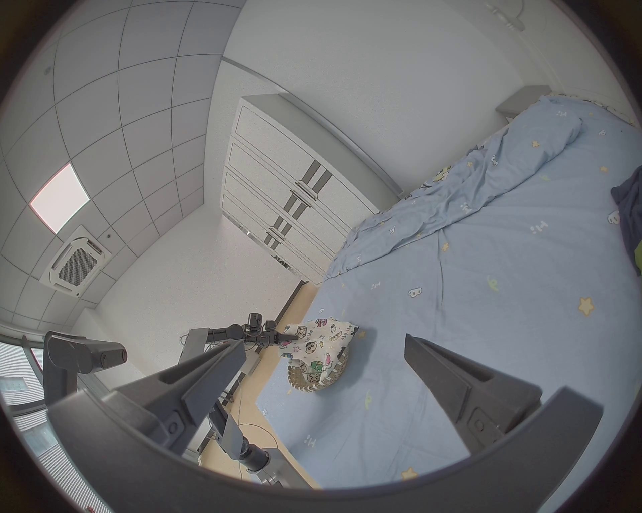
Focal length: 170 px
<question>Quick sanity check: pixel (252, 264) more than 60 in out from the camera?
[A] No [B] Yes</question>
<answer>B</answer>
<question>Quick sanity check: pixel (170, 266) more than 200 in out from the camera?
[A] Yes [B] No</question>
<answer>B</answer>
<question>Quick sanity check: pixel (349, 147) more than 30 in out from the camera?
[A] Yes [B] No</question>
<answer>A</answer>
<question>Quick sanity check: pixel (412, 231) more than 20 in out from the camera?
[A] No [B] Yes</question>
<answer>B</answer>
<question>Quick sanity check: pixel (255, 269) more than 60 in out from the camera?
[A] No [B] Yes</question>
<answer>B</answer>
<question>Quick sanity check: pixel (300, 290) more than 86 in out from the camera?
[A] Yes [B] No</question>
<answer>A</answer>
